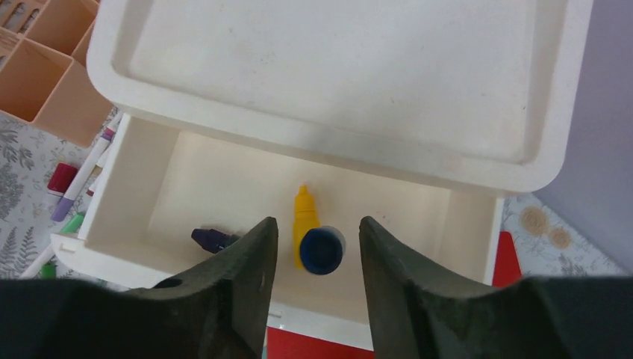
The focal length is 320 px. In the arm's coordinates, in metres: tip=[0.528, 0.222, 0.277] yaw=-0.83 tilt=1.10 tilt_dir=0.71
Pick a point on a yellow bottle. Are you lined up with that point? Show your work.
Yellow bottle: pixel (306, 217)
Going straight down, the gripper lands at: (317, 222)
Error right in the picture ≈ -0.006 m
Error up in the picture ≈ 0.013 m
Picture right, in the arm's axes = (cos(yaw), sin(yaw)) = (cos(-0.83), sin(-0.83)) = (0.675, -0.738)
Picture up, in the arm's axes = (-sin(yaw), cos(yaw)) = (0.738, 0.675)
Move = error right × picture right + error up × picture up = -0.006 × (0.675, -0.738) + 0.013 × (0.738, 0.675) = (0.006, 0.013) m
Target = tip + move = (0.528, 0.222) + (0.006, 0.013) = (0.534, 0.235) m
Distance to move = √(0.006² + 0.013²) = 0.014 m
Lined up (within 0.02 m)? 0.014 < 0.02, so yes
